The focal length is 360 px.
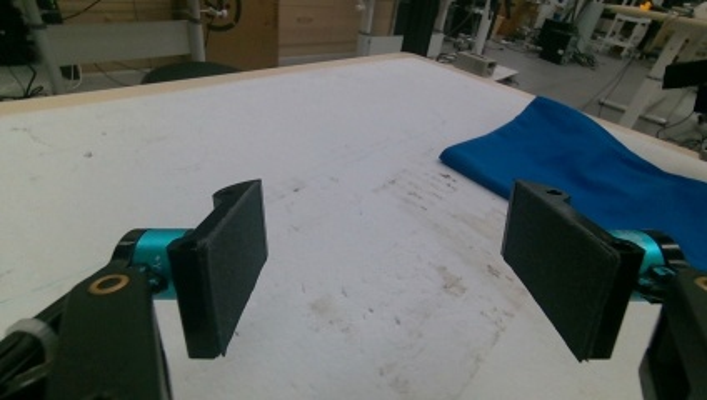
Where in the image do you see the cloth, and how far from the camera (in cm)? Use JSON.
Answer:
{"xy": [601, 157], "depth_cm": 34.4}

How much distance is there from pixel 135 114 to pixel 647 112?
355.1 cm

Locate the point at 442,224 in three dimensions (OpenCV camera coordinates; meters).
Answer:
(0.060, 0.016, 0.246)

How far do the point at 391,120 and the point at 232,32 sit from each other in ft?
6.910

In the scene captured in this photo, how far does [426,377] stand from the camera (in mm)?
155

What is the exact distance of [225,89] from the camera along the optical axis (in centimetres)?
38.7

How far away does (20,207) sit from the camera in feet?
0.666

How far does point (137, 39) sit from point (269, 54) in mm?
928

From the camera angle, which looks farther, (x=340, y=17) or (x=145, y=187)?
(x=340, y=17)

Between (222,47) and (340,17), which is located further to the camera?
(340,17)

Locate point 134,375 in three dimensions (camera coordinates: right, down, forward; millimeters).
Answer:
(-29, 23, 47)

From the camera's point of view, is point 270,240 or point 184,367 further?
point 270,240

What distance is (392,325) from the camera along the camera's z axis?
0.570ft

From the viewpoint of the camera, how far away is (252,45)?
227.7cm

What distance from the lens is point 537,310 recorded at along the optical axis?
19.4 cm

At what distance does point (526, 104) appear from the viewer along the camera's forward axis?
50.3 centimetres

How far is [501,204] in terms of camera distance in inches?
10.88

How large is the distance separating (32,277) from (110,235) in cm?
3.7
